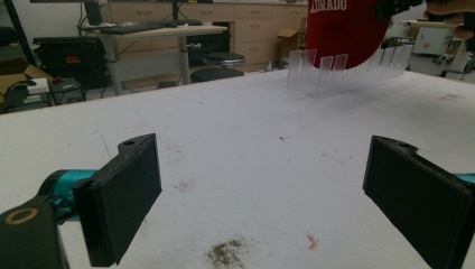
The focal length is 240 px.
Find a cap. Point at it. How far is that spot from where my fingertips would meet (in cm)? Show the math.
Where the fingertips would meet: pixel (258, 150), depth ≈ 11.4 cm
Cap: pixel (345, 28), depth ≈ 37.6 cm
Forward = object depth - fingertip depth = 37.6 - 11.4 = 26.2 cm
Right of the fingertips ≈ 15.8 cm
Down from the fingertips ≈ -17.2 cm
Straight-line distance = √(forward² + right² + down²) = √(26.2² + 15.8² + (-17.2)²) = 35.1 cm
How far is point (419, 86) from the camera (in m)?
0.468
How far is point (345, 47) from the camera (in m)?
0.390
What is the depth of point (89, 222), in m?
0.060
